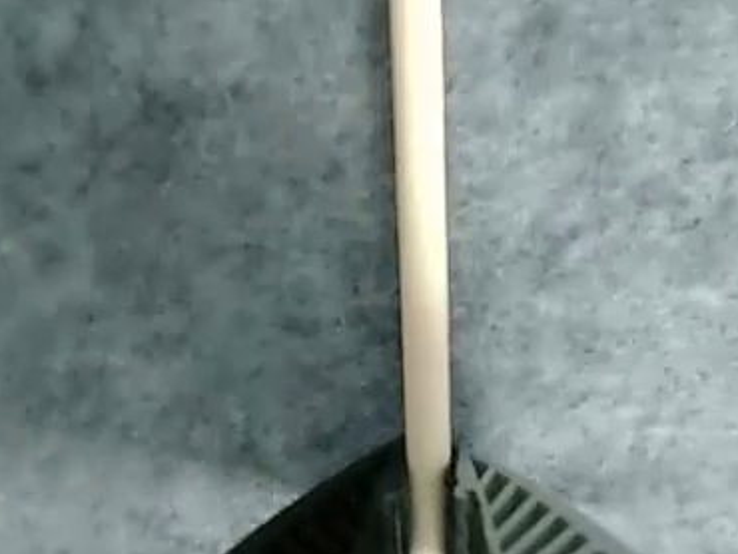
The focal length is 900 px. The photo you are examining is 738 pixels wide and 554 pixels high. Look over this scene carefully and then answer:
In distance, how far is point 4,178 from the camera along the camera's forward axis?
10.9cm

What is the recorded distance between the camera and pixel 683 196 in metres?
0.100

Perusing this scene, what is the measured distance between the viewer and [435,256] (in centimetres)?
10.4

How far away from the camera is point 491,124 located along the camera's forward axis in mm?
100

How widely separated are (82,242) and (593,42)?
2.44 inches

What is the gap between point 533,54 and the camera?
0.098 metres

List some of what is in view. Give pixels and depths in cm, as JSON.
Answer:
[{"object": "single chopstick", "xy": [419, 152], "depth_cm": 10.1}]

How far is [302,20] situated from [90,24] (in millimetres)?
22

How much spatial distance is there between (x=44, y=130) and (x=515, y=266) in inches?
2.15

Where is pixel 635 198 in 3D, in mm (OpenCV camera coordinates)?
(30, -9, 101)

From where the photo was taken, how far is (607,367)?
4.24 inches

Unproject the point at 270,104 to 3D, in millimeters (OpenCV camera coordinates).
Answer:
(-11, -19, 102)

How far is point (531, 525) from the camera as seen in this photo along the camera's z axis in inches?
3.97

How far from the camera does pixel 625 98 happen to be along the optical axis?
0.098 meters
